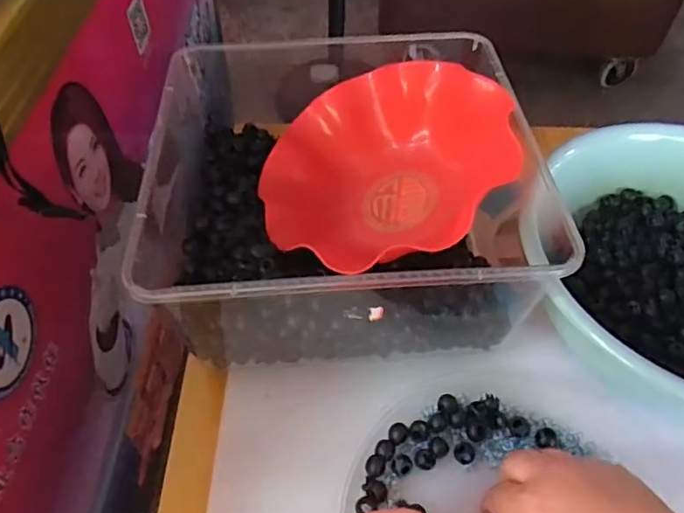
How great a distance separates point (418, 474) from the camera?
0.421m

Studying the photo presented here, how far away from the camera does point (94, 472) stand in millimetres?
651

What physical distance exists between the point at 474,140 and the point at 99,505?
0.588 m

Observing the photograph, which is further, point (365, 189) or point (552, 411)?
point (365, 189)

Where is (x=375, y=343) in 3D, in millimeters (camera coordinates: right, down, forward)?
(26, 67, 439)

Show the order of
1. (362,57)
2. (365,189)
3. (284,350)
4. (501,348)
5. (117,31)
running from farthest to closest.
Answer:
1. (362,57)
2. (117,31)
3. (365,189)
4. (501,348)
5. (284,350)

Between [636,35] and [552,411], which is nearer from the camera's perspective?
[552,411]

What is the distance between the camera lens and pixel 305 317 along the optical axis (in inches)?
16.55

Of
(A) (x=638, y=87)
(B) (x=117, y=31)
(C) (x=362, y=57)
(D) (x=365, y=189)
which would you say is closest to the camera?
(D) (x=365, y=189)

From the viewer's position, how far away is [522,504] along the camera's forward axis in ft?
1.109

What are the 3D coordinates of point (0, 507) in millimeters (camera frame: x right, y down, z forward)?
(-281, 206, 469)

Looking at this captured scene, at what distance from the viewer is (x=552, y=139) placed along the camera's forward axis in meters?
0.698

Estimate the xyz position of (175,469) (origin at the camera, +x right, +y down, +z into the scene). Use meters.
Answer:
(-0.129, 0.165, 0.442)

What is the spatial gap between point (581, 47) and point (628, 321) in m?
1.497

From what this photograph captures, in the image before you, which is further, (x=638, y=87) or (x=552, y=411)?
(x=638, y=87)

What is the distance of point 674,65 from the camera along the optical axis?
6.104 feet

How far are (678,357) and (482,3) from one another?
1.619 metres

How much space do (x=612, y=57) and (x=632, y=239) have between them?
135.7cm

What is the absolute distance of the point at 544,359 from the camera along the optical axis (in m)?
0.489

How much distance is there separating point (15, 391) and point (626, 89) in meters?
1.787

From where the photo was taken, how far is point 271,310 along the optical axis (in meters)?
0.423

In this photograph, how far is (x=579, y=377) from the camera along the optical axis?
1.574 feet

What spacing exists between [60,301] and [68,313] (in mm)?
21
